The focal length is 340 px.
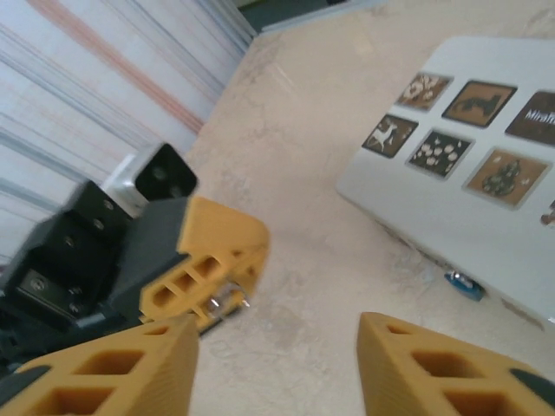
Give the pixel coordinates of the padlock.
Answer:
[464, 282]

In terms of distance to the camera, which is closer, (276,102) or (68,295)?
(68,295)

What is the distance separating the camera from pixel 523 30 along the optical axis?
1.194 feet

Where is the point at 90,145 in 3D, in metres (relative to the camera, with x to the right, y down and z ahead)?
(-0.353, -0.116, 0.648)

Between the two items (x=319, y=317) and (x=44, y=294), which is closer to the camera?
(x=44, y=294)

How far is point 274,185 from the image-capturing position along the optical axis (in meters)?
0.496

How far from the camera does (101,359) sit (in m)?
0.072

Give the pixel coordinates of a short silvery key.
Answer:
(227, 300)

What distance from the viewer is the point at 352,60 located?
0.521m

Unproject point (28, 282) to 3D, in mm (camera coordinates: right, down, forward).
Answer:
(-101, 32, 139)

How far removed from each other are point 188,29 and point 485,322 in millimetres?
749

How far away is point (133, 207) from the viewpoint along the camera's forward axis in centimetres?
21.5

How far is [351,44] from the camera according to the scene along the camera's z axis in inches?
21.25

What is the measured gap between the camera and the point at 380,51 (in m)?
0.491

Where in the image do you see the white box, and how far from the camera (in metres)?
(486,173), 0.233 metres

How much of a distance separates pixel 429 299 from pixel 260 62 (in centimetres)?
57.6

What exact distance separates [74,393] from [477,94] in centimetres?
30.6

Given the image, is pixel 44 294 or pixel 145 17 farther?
pixel 145 17

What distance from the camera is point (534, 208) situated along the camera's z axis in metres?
0.206

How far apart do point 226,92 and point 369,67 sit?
34.7cm
